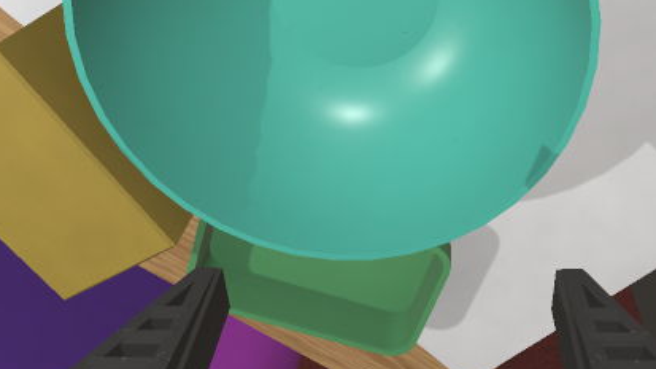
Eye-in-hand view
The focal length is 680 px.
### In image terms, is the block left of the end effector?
yes

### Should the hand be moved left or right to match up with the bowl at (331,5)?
left

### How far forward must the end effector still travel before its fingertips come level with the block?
roughly 0.086 metres

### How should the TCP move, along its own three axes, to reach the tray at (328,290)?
0.047 metres left; 0.159 metres down; 0.159 metres forward

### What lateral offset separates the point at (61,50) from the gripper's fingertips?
0.130 metres left

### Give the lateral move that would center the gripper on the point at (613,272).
0.109 metres right

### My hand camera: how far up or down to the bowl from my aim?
0.006 metres up

